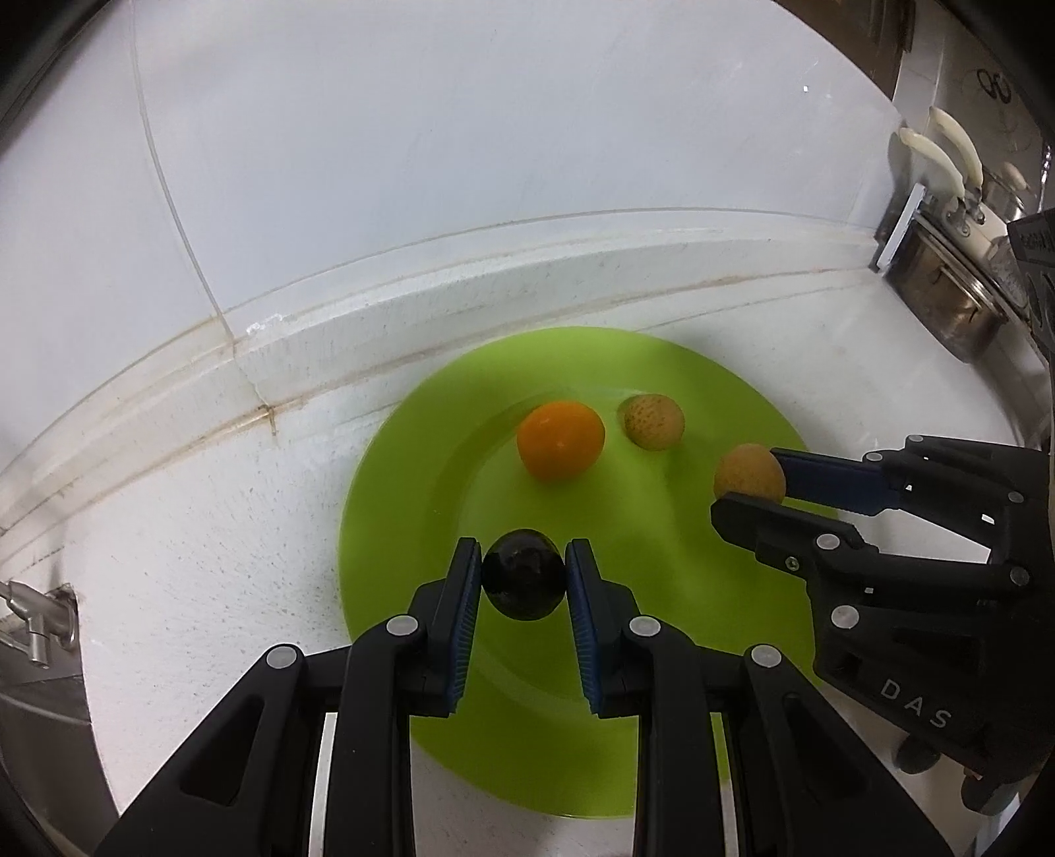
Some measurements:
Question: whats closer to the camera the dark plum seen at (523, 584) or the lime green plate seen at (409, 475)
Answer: The dark plum

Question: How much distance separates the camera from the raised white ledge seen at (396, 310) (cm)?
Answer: About 19.3 cm

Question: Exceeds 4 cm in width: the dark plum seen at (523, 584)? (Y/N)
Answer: N

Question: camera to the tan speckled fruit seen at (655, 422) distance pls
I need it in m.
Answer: About 0.172 m

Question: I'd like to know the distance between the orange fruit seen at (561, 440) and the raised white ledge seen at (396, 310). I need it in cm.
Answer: About 11.0 cm

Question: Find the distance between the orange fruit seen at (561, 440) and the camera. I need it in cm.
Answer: About 15.7 cm

